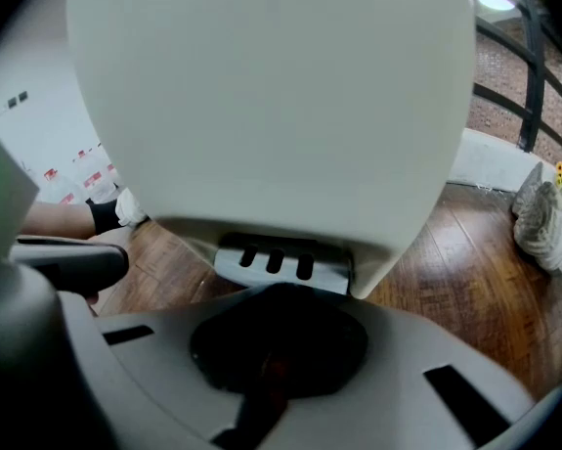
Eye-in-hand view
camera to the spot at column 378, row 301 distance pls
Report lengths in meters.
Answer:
Approximately 0.111 meters.
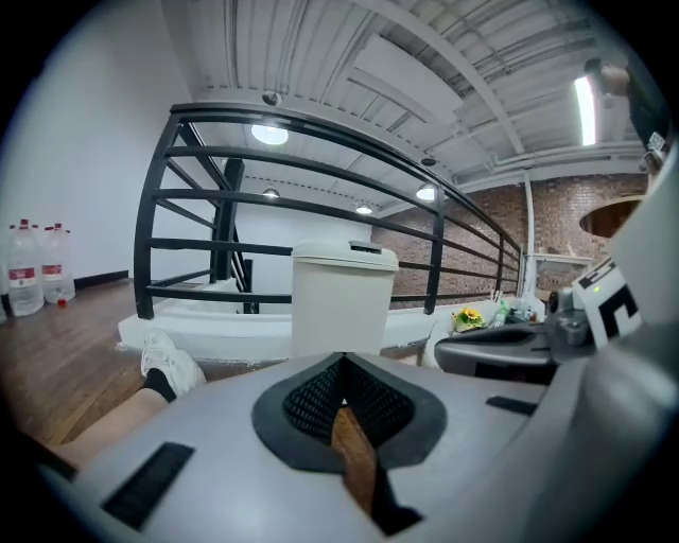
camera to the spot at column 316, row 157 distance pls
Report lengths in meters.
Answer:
Approximately 3.442 meters.
